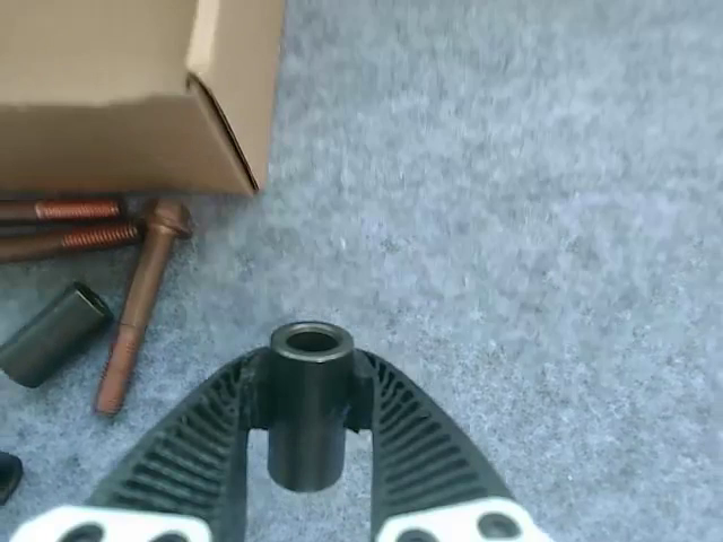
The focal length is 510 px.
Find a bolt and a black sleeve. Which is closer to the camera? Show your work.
Bolt: at (136, 299), depth ≈ 17.3 cm
Black sleeve: at (306, 396), depth ≈ 11.0 cm
Compare the depths: 11.0 < 17.3
Answer: black sleeve
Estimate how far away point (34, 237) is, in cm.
18.1
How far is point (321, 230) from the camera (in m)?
0.185
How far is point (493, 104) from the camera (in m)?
0.198
